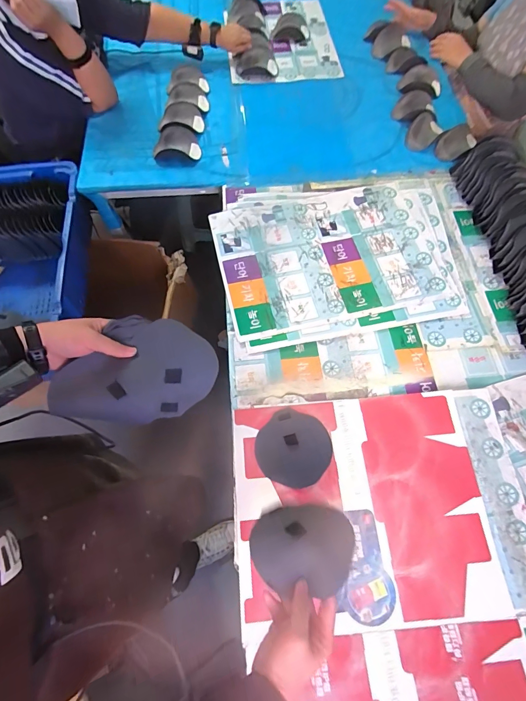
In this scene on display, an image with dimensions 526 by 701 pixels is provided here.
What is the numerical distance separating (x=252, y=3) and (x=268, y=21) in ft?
0.33

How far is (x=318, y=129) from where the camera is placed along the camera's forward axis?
1.16m

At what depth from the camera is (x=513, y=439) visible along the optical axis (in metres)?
0.73

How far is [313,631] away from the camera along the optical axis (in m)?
0.46

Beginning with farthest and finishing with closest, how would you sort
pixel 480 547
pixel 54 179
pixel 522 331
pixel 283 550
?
1. pixel 54 179
2. pixel 522 331
3. pixel 480 547
4. pixel 283 550

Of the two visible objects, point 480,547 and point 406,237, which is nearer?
point 480,547

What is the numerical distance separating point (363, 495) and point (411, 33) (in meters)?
1.78

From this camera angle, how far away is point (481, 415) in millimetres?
749

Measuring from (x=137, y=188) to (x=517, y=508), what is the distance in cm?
121.7

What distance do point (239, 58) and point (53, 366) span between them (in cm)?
139.7

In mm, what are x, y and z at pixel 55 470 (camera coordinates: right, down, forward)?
(-276, 159, 473)

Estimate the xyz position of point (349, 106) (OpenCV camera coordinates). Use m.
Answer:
(0.297, -0.844, 1.227)

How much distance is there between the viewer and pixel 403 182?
3.453 ft

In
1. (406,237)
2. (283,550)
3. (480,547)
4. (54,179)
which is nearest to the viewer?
(283,550)

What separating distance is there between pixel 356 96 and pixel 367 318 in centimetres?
92.7

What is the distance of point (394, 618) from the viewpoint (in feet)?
1.99

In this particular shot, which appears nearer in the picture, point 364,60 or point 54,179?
point 54,179

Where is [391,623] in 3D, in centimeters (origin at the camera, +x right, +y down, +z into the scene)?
(21.7, 46.4, 60.3)

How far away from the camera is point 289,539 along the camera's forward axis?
20.36 inches

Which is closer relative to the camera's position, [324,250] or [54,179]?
[324,250]

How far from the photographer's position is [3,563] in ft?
0.85

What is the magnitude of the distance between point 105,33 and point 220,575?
204.8cm

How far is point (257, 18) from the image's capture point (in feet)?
4.70
